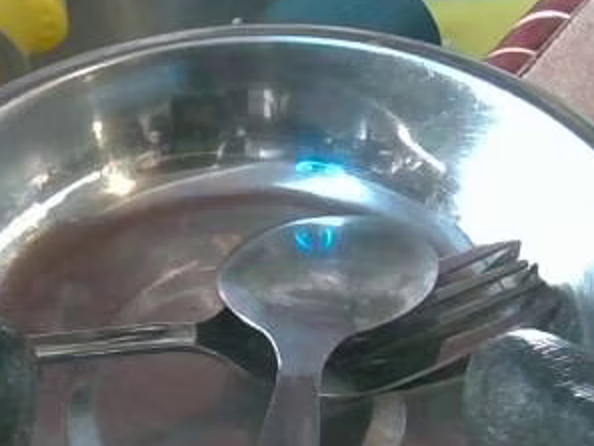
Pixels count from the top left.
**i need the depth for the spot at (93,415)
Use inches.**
5.8 inches

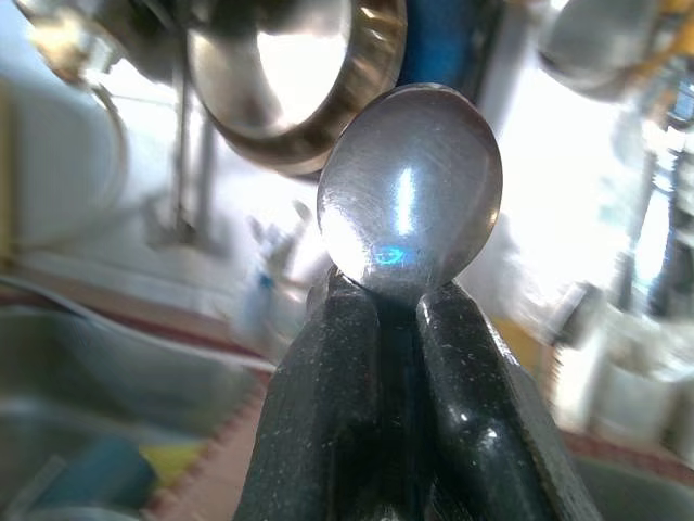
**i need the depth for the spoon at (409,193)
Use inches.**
3.3 inches

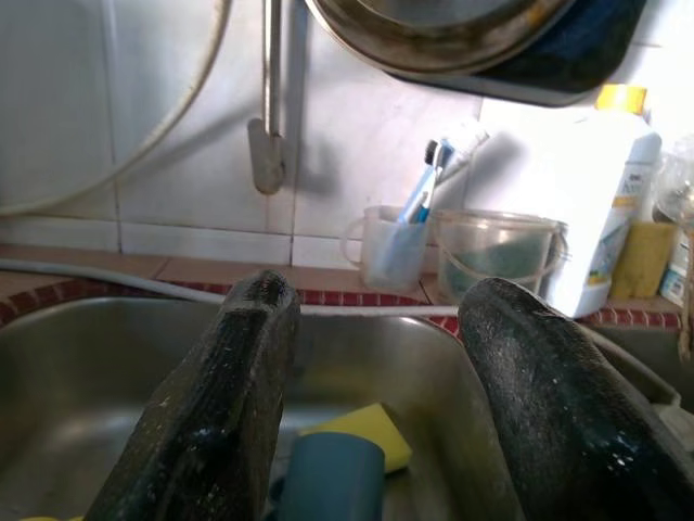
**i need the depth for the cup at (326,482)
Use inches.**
12.8 inches

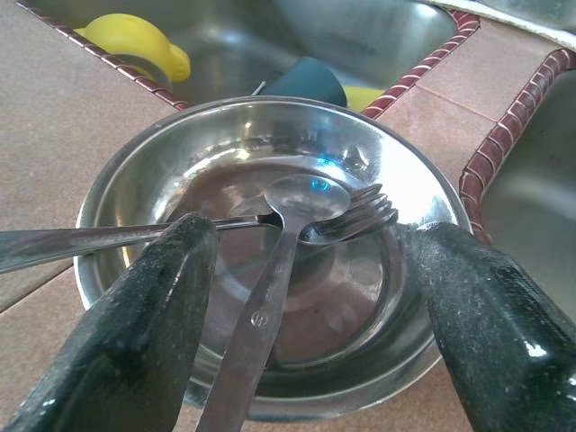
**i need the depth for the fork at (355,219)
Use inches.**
6.4 inches

